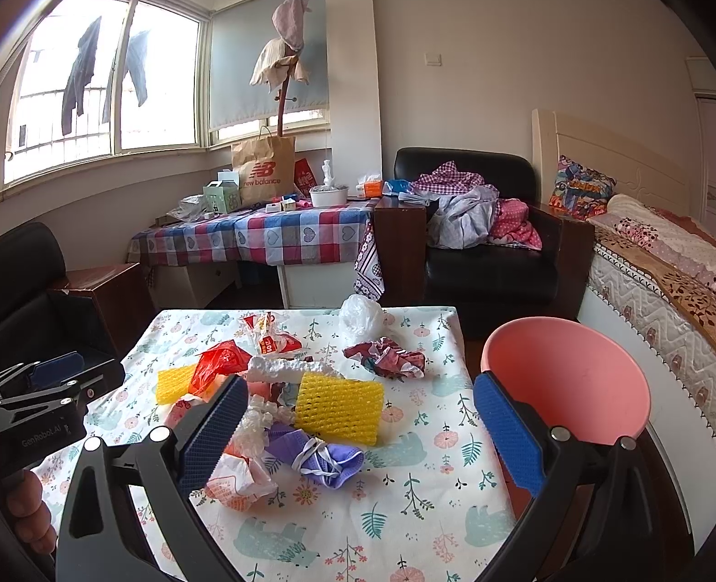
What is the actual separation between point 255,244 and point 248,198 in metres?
0.425

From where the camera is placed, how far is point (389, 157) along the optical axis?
1.499m

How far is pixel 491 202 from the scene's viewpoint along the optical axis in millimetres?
1053

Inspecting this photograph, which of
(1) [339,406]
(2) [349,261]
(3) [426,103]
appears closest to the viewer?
(1) [339,406]

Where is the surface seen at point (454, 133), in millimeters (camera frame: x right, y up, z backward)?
(557, 918, -1377)

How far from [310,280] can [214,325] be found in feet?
2.469

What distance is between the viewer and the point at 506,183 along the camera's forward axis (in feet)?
4.165

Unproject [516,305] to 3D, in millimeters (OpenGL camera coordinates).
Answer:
(622, -56, -980)

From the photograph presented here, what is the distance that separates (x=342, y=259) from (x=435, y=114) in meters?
1.066

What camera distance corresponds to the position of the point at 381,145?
1477 millimetres

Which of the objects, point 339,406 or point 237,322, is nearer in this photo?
point 339,406

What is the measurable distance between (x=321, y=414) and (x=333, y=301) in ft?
3.149

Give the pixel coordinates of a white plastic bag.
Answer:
(360,316)

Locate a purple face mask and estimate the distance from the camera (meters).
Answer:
[314,455], 0.200 meters

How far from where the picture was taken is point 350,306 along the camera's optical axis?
0.362 m

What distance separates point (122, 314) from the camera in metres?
0.532

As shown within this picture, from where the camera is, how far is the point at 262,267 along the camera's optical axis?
66.73 inches

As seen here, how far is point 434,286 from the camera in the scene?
0.985m

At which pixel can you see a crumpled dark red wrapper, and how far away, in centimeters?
[387,357], 29.7 centimeters

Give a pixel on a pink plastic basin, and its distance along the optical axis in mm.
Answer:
(565, 382), 312 mm

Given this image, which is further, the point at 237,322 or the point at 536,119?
the point at 536,119

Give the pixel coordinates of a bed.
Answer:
(656, 277)

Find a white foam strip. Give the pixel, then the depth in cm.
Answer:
(287, 370), 26.1 cm
